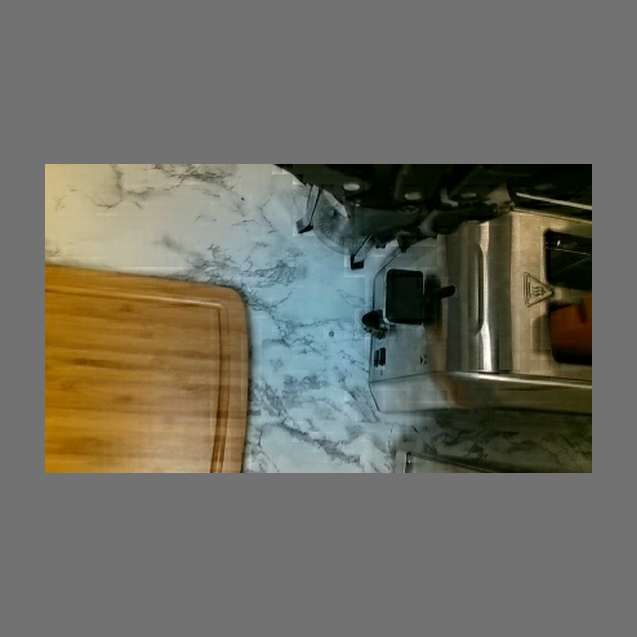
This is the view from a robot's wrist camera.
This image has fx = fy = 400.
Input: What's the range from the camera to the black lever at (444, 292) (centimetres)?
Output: around 26.9 centimetres
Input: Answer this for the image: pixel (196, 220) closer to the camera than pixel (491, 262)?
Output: no
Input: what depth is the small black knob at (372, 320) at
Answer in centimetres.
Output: around 36.7 centimetres
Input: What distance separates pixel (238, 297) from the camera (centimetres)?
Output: around 38.7 centimetres
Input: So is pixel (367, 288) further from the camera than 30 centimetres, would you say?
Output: yes
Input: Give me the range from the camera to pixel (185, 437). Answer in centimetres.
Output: around 35.3 centimetres
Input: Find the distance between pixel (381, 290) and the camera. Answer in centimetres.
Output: around 38.4 centimetres
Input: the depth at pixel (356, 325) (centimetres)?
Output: around 42.2 centimetres
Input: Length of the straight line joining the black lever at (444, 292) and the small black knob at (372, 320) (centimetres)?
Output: around 10.7 centimetres
